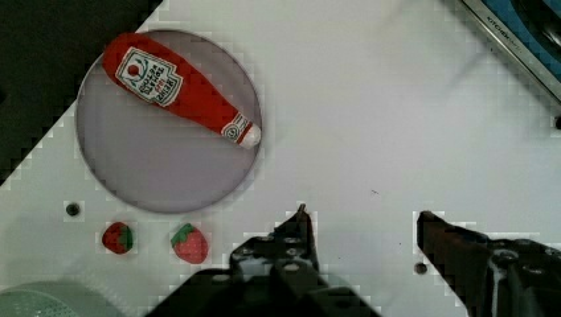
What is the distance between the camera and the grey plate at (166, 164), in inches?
21.3
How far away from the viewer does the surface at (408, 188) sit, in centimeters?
56.4
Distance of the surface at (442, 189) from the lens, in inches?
22.2
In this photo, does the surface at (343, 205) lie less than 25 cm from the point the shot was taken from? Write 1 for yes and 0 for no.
0
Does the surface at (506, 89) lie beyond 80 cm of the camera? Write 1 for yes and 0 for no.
0
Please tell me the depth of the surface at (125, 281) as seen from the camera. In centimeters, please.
56.0
